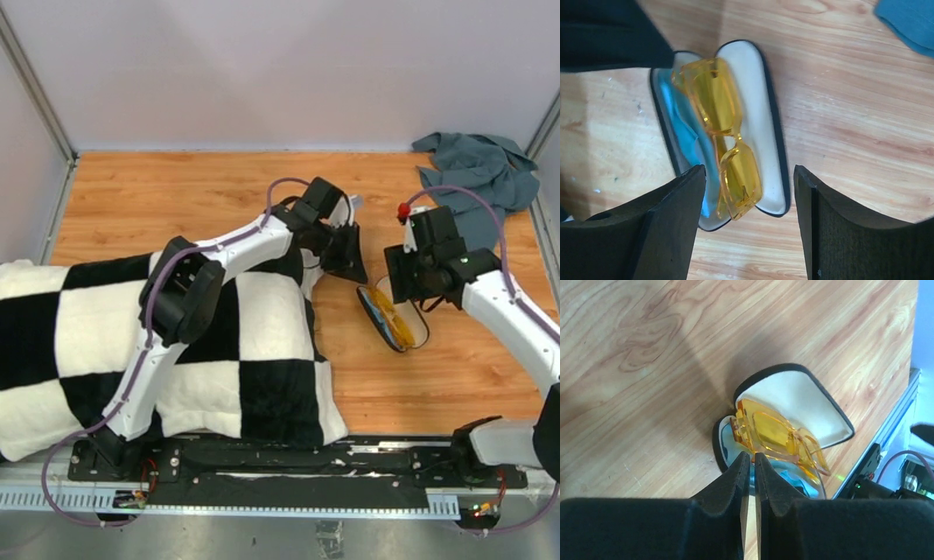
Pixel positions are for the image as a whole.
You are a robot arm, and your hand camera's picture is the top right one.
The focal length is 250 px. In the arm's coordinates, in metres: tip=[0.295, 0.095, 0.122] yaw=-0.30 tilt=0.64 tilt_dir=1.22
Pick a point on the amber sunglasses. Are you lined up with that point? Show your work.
Amber sunglasses: at (726, 134)
Going straight down, the gripper lands at: (749, 141)
Gap right in the image ≈ -0.019 m
Gap up in the image ≈ 0.007 m
Image right, in the arm's axes = (cos(yaw), sin(yaw)) = (cos(-0.30), sin(-0.30)) = (0.955, -0.296)
Image up, in the arm's axes = (-sin(yaw), cos(yaw)) = (0.296, 0.955)
Move = gap right · image right + gap up · image up = -0.019 · (0.955, -0.296) + 0.007 · (0.296, 0.955) = (-0.016, 0.012) m
Target = tip + move = (0.295, 0.095) + (-0.016, 0.012) = (0.279, 0.107) m
Distance to move = √((-0.016)² + 0.012²) = 0.02000 m
Lined up (within 0.02 m)? 0.02000 ≥ 0.02, so no
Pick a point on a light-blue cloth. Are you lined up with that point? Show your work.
Light-blue cloth: at (686, 128)
Going straight down, the gripper lands at: (749, 141)
Gap right in the image ≈ -0.052 m
Gap up in the image ≈ 0.014 m
Image right, in the arm's axes = (cos(yaw), sin(yaw)) = (cos(-0.30), sin(-0.30)) = (0.955, -0.296)
Image up, in the arm's axes = (-sin(yaw), cos(yaw)) = (0.296, 0.955)
Move = gap right · image right + gap up · image up = -0.052 · (0.955, -0.296) + 0.014 · (0.296, 0.955) = (-0.046, 0.029) m
Target = tip + move = (0.295, 0.095) + (-0.046, 0.029) = (0.249, 0.124) m
Distance to move = √((-0.046)² + 0.029²) = 0.054 m
Lined up (within 0.02 m)? 0.054 ≥ 0.02, so no
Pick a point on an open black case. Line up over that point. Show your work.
Open black case: at (770, 134)
Going straight down, the gripper lands at: (749, 141)
Gap right in the image ≈ 0.019 m
Gap up in the image ≈ 0.007 m
Image right, in the arm's axes = (cos(yaw), sin(yaw)) = (cos(-0.30), sin(-0.30)) = (0.955, -0.296)
Image up, in the arm's axes = (-sin(yaw), cos(yaw)) = (0.296, 0.955)
Move = gap right · image right + gap up · image up = 0.019 · (0.955, -0.296) + 0.007 · (0.296, 0.955) = (0.020, 0.001) m
Target = tip + move = (0.295, 0.095) + (0.020, 0.001) = (0.315, 0.096) m
Distance to move = √(0.020² + 0.001²) = 0.02002 m
Lined up before moving (within 0.02 m)? 0.02002 ≥ 0.02, so no
